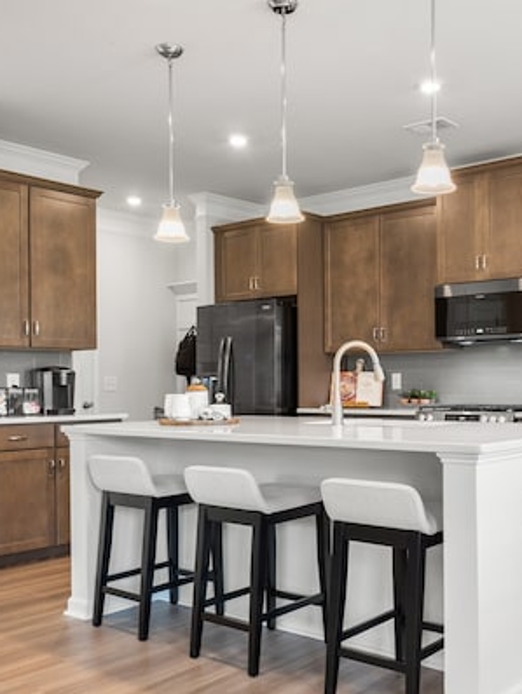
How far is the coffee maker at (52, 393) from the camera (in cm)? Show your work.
Edge pixels: (52, 365), (52, 415)
Physical size: about 32.5 cm
Size in pixels = 415 - 365 = 50 px
Focal length: about 800 px
Depth = focal length * physical size / size in pixels = 800 * 32.5 / 50 = 520.0 cm
